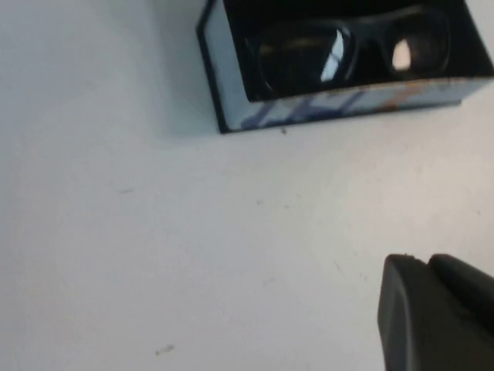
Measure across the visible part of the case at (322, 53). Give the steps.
Physical span ~ 16.6 cm
Edge pixels: (206, 68), (478, 34)
Span in the image = sqrt((478 - 206)**2 + (68 - 34)**2) = 274 px
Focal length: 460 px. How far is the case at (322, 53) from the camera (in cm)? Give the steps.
Distance = focal length * physical span / span in the image = 460 * 16.6 / 274 = 27.9 cm
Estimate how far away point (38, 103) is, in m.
0.231
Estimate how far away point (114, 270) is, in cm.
21.6
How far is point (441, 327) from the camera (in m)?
0.078
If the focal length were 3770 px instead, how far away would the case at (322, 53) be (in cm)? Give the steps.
Distance = focal length * physical span / span in the image = 3770 * 16.6 / 274 = 228.4 cm
